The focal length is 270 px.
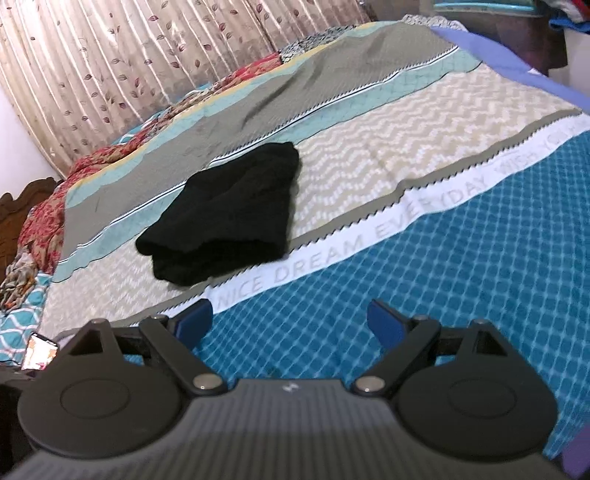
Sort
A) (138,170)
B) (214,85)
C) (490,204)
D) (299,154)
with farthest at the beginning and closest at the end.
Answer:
(214,85) > (138,170) > (299,154) > (490,204)

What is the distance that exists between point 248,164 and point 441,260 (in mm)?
293

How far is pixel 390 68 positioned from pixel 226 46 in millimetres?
956

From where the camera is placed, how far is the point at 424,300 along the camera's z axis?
184 mm

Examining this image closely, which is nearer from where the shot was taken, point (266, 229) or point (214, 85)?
point (266, 229)

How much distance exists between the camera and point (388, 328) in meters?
0.11

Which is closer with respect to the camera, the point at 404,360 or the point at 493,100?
the point at 404,360

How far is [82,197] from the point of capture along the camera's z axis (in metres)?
0.83

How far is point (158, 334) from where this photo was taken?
77 mm

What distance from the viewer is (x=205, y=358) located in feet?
0.83

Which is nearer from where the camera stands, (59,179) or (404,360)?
(404,360)

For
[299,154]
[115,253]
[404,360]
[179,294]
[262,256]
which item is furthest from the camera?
[115,253]

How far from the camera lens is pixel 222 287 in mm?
318

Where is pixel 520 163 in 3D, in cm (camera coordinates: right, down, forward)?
(25.4, -8.3, 21.4)

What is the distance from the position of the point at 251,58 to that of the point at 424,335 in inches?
56.20

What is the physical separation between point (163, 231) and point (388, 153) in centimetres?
31.0

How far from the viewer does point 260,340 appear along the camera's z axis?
0.763ft

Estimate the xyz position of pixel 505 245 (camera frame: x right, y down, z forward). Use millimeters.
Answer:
(175, 5, 171)

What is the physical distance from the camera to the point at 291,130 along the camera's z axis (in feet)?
1.82

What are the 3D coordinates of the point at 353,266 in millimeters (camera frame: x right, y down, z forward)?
(59, 24, 245)

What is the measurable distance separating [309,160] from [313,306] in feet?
0.92

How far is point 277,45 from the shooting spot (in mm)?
1111

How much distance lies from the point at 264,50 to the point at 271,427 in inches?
56.95
